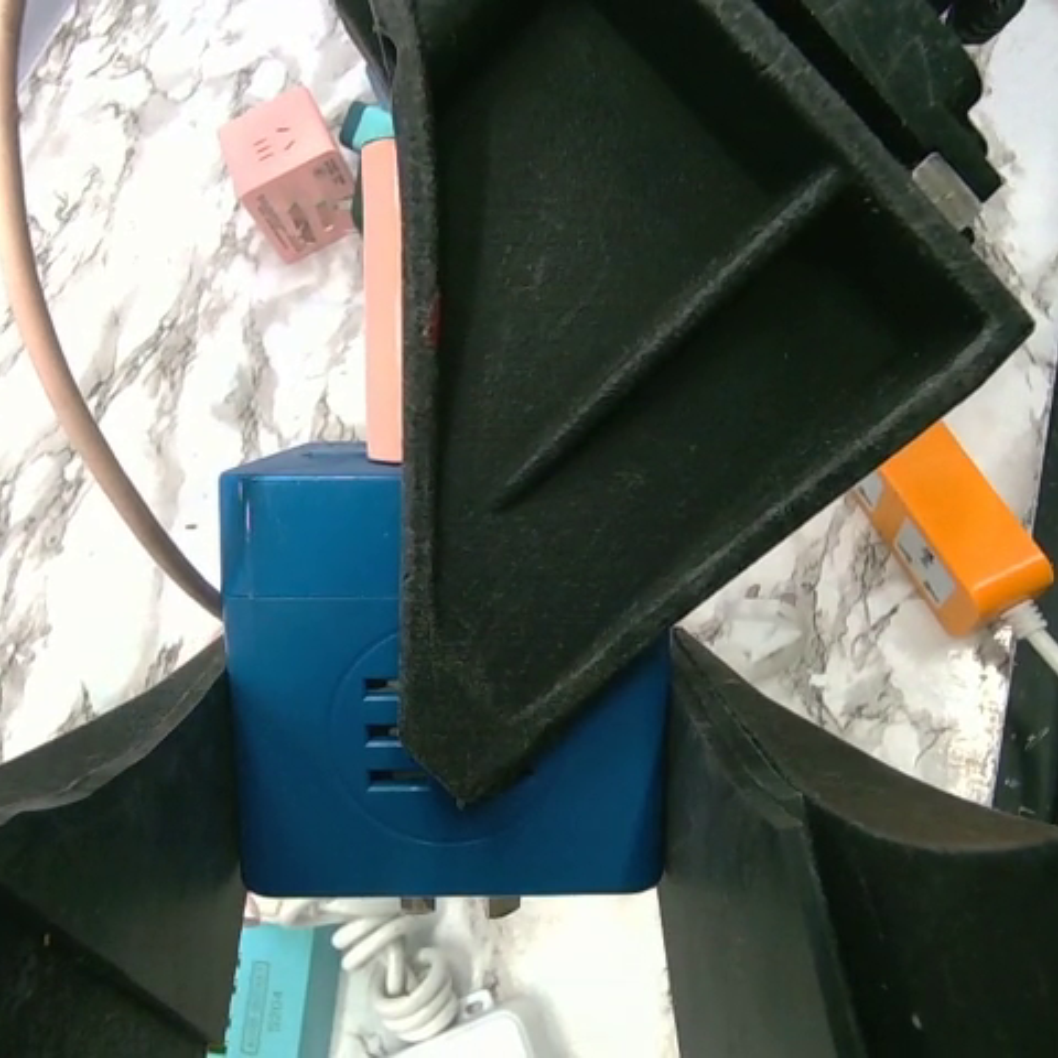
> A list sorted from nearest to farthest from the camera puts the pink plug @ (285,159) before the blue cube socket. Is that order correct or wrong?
Wrong.
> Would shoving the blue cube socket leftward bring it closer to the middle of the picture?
No.
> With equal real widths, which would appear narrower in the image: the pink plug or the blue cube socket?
The pink plug.
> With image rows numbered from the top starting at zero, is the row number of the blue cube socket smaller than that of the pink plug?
No.
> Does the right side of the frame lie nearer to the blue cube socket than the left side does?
No.
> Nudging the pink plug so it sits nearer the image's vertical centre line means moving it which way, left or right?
Right.
